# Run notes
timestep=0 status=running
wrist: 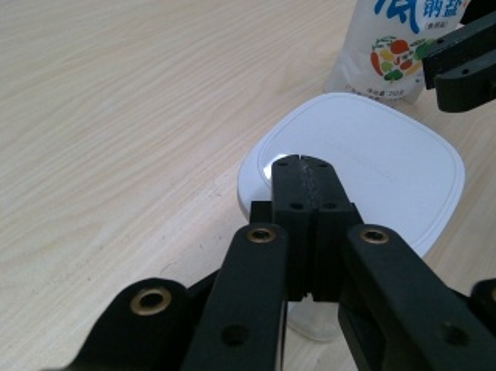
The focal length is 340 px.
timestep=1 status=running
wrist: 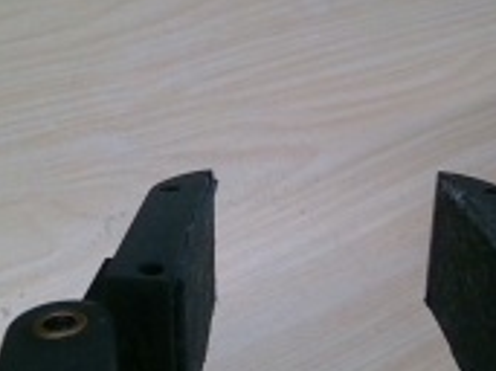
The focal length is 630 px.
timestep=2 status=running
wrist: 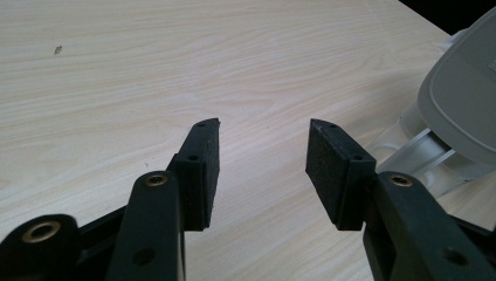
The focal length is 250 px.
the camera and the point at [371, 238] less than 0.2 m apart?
Yep
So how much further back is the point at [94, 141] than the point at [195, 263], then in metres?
0.037 m
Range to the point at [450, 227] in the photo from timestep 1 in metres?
0.102 m
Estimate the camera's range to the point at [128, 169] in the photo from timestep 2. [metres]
0.205 m
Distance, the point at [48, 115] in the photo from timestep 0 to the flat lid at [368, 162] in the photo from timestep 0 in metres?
0.291 m
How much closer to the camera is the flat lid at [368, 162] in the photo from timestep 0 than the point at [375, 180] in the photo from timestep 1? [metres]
0.171 m
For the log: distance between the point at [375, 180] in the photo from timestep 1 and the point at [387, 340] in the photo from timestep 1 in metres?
0.083 m
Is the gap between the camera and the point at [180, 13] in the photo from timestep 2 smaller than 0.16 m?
Nope
